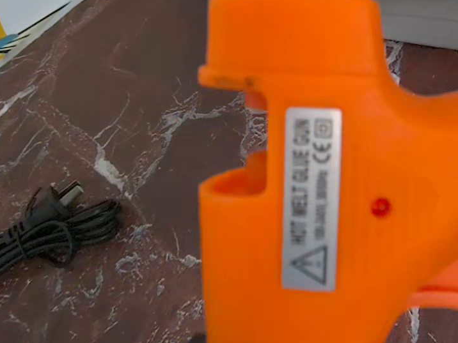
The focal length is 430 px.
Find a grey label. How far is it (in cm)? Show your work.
Position in the image: (311, 124)
Endpoints: (308, 290), (314, 108)
Size in the image = sqrt((314 - 308)^2 + (290 - 108)^2) = 182 px
Real size: about 2.8 cm
Distance from the camera = focal length * real size / size in the image = 430 * 2.8 / 182 = 6.6 cm
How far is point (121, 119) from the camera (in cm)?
34.7
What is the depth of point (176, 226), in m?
0.299
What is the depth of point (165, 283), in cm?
28.4
